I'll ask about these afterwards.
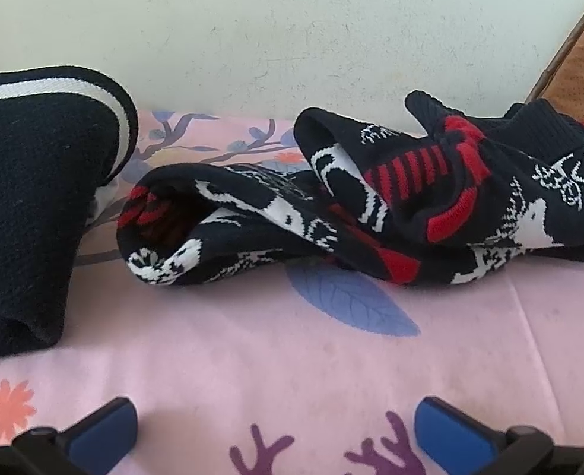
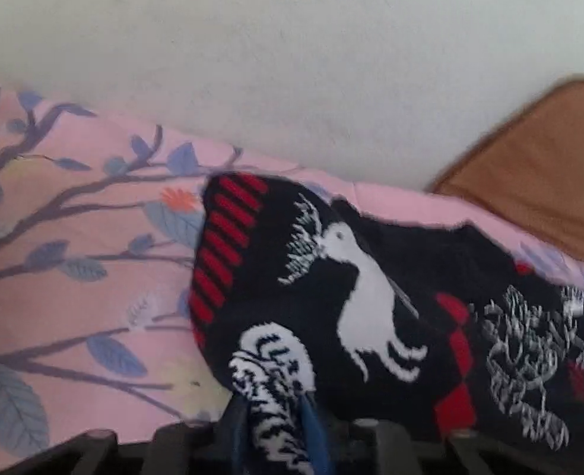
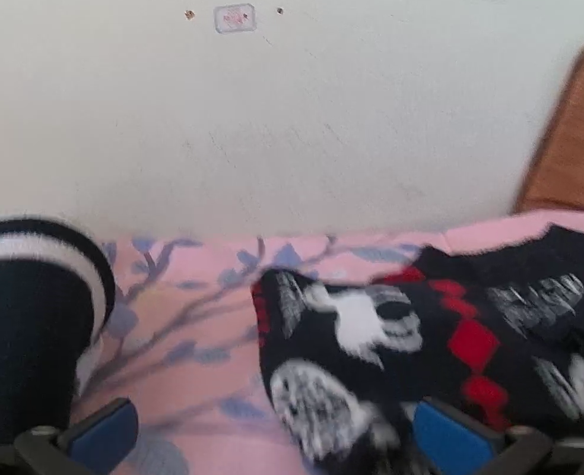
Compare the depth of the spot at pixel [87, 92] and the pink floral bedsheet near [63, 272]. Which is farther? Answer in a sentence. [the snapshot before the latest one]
The farther one is the spot at pixel [87, 92].

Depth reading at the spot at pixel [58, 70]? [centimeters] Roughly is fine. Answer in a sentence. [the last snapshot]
The camera is 36 cm from the spot at pixel [58, 70].

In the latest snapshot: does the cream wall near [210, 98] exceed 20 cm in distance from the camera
yes

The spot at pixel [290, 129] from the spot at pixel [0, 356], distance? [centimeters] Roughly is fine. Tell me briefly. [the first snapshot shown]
Looks like 34 cm.

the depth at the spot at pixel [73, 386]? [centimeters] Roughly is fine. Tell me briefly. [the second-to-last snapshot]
14 cm from the camera.

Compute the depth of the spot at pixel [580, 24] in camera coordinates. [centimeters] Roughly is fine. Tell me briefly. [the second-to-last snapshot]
Looks like 32 cm.

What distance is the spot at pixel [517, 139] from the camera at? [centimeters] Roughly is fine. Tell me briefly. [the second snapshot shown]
Around 37 cm.

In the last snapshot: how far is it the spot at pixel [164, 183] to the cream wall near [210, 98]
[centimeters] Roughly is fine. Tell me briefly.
~9 cm

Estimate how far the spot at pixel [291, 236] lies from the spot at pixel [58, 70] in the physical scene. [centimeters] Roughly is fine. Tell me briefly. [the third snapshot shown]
Approximately 28 cm.

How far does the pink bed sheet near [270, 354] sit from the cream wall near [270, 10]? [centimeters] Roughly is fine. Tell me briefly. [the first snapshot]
Estimated: 35 cm.

